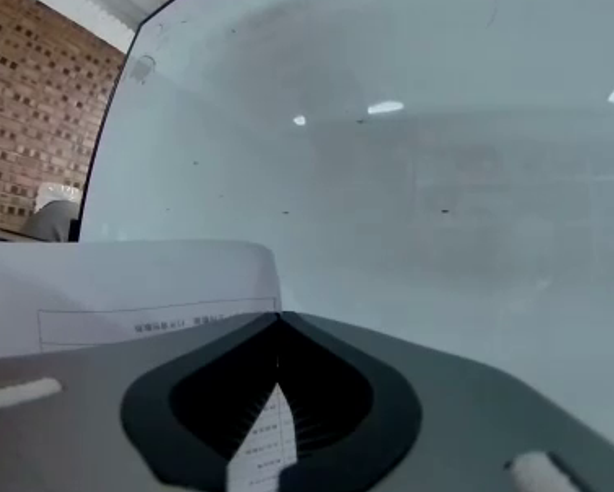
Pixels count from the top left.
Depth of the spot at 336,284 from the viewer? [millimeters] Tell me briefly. The spot at 336,284 has a depth from the camera of 183 millimeters.
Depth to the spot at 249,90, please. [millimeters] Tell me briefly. The spot at 249,90 appears at a camera distance of 232 millimeters.
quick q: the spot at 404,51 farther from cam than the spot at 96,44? No
